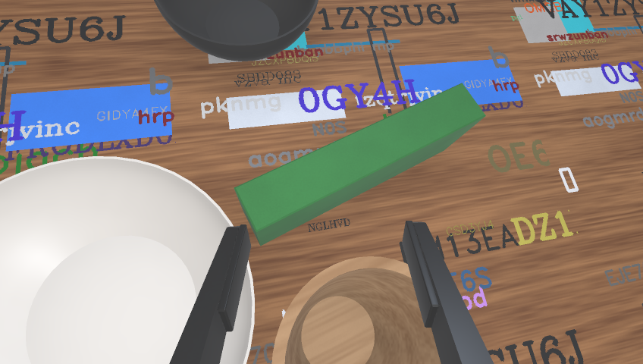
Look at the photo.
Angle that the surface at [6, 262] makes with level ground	40 degrees
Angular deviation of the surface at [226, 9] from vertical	90 degrees
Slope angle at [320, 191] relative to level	0 degrees
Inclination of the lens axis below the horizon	70 degrees
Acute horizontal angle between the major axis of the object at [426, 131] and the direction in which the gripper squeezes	28 degrees
